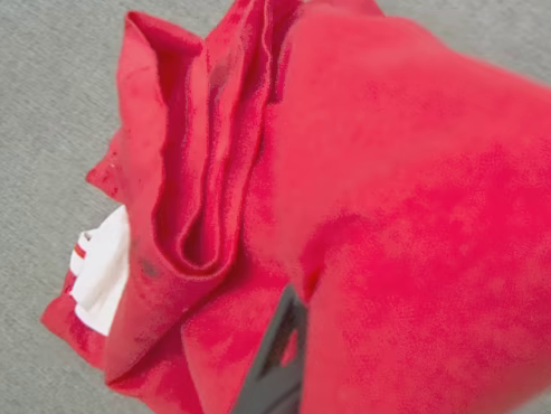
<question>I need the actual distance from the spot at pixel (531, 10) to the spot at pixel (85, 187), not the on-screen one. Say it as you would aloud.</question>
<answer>Twenty-two centimetres.</answer>
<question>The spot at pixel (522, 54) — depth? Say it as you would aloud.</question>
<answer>Twenty-four centimetres.</answer>
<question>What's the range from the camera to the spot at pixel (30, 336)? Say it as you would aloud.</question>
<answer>Twenty-five centimetres.</answer>
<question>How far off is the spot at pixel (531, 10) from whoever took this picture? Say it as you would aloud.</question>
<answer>Twenty-four centimetres.</answer>
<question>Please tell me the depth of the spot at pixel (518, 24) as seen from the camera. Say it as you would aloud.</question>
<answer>Twenty-four centimetres.</answer>
